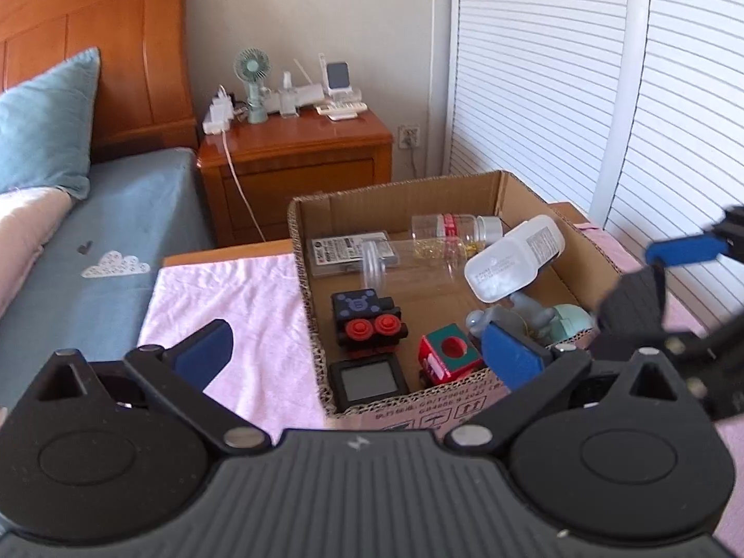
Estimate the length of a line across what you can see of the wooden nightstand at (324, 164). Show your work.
Real size ≈ 48.1 cm
Edge pixels: (204, 195), (392, 148)
Apparent size = √((392 - 204)² + (195 - 148)²) = 194 px
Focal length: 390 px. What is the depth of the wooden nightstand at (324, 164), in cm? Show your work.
Distance = focal length · real size / apparent size = 390 · 48.1 / 194 = 96.7 cm
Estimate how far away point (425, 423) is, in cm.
21.5
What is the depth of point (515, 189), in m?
0.415
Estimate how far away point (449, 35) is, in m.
1.179
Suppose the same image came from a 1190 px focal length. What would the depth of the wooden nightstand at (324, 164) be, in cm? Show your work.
Distance = focal length · real size / apparent size = 1190 · 48.1 / 194 = 295.0 cm
